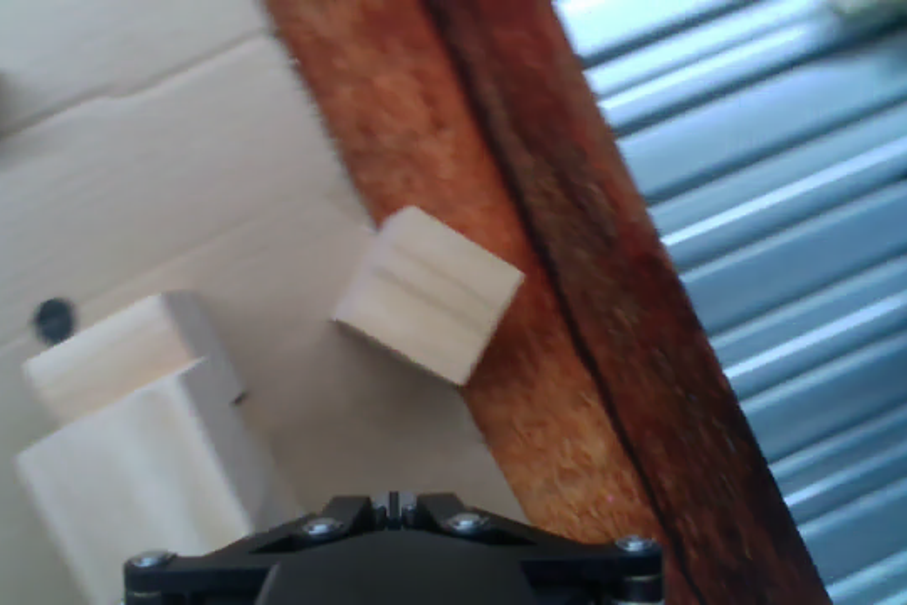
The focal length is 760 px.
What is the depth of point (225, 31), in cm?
37.5
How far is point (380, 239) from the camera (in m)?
0.368
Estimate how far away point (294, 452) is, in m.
0.385
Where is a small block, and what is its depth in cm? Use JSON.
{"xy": [430, 293], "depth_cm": 32.9}
